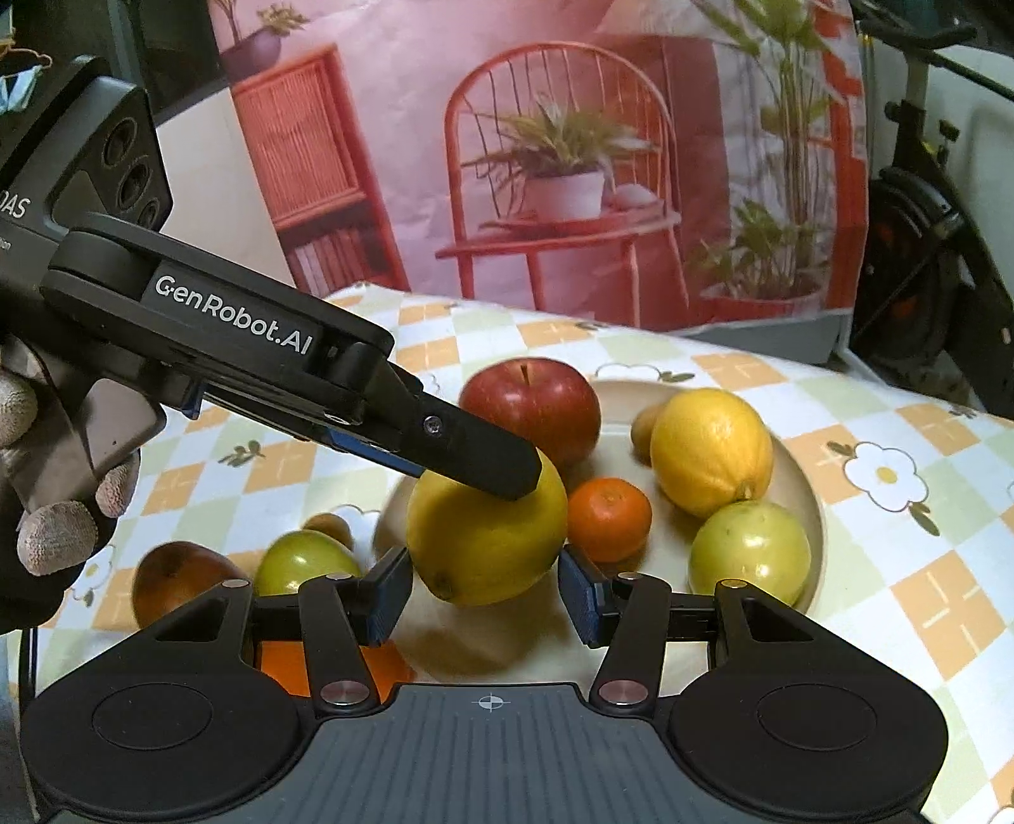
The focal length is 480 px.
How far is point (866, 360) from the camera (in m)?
0.930
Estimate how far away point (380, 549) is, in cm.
19.9
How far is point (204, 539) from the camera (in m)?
0.265
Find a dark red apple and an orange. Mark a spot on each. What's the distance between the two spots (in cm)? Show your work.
Dark red apple: pixel (540, 399), depth ≈ 21.0 cm
Orange: pixel (607, 510), depth ≈ 18.5 cm
Offset across the image ≈ 5.3 cm
Depth offset = 21.0 - 18.5 = 2.5 cm
Distance = sqrt(offset across the image^2 + depth offset^2) = sqrt(5.3^2 + 2.5^2) = 5.9 cm
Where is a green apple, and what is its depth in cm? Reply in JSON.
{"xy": [301, 556], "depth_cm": 18.3}
